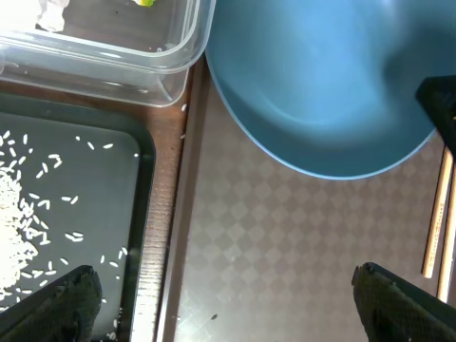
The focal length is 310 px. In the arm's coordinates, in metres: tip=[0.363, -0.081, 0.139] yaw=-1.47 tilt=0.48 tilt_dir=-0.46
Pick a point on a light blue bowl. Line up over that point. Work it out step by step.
Light blue bowl: pixel (322, 63)
Going straight down, the gripper lands at: (171, 205)
Error right in the picture ≈ 0.125 m
Error up in the picture ≈ 0.117 m
Picture right, in the arm's axes = (cos(yaw), sin(yaw)) = (cos(-1.47), sin(-1.47)) = (0.101, -0.995)
Picture up, in the arm's axes = (-sin(yaw), cos(yaw)) = (0.995, 0.101)
Move = error right * picture right + error up * picture up = 0.125 * (0.101, -0.995) + 0.117 * (0.995, 0.101) = (0.129, -0.113) m
New position = tip + move = (0.363, -0.081) + (0.129, -0.113) = (0.492, -0.194) m
Length of the move = sqrt(0.129^2 + (-0.113)^2) = 0.171 m
Lined up before the move (within 0.02 m)? 0.171 >= 0.02, so no
